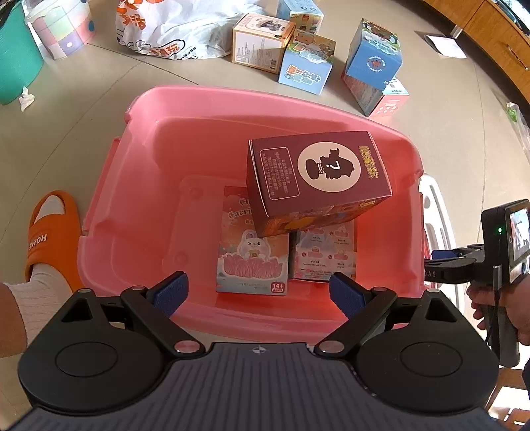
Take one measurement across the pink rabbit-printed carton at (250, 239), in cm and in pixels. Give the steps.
True size ≈ 6.8 cm
Edges: (220, 238), (288, 242)
Size in the image = √((288 - 220)² + (242 - 238)²) = 68 px
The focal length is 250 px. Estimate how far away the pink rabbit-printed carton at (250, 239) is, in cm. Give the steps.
Depth = focal length × true size / size in the image = 250 × 6.8 / 68 = 25.0 cm
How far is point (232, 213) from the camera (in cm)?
24.9
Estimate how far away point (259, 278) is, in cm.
23.6
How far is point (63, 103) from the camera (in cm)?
35.9
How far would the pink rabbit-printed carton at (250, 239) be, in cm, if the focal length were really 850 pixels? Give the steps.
Depth = focal length × true size / size in the image = 850 × 6.8 / 68 = 85.0 cm
